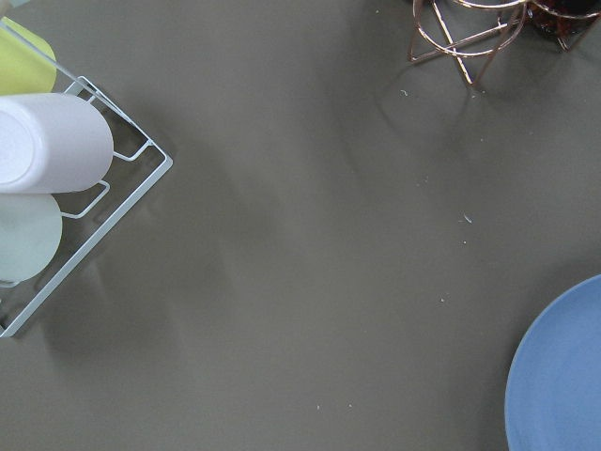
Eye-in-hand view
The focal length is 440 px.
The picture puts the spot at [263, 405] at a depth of 37cm.
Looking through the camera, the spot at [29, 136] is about 26cm away.
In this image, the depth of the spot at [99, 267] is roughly 41cm.
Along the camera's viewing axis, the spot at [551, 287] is 36cm out.
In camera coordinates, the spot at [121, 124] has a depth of 43cm.
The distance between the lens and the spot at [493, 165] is 38cm.
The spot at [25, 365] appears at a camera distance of 40cm.
